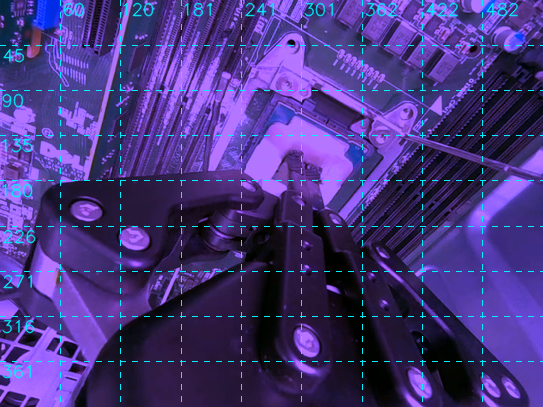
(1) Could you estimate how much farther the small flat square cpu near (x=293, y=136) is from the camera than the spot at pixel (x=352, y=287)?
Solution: 5.5 centimeters
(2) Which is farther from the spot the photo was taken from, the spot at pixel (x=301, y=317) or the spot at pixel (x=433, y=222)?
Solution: The spot at pixel (x=433, y=222)
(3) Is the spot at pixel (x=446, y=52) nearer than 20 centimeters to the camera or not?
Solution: Yes
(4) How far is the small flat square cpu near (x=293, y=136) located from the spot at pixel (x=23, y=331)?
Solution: 24.1 centimeters
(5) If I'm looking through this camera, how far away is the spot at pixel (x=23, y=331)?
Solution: 23.8 centimeters
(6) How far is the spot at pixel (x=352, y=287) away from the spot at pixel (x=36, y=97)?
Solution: 15.4 centimeters
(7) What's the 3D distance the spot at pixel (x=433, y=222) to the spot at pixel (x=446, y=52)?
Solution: 8.6 centimeters
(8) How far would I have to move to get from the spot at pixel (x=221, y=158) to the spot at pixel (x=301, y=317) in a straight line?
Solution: 10.6 centimeters
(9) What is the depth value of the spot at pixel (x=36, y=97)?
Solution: 14.7 centimeters
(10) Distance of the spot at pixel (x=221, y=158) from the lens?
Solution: 15.8 centimeters
